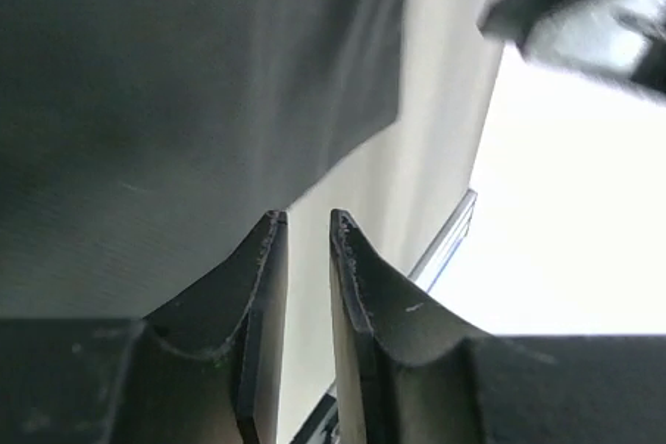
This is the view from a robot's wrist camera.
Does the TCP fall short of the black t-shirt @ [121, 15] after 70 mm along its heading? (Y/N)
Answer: N.
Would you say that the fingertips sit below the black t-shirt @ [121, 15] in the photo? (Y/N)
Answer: Y.
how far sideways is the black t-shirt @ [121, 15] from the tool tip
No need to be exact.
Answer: Roughly 0.05 m left for the black t-shirt @ [121, 15].
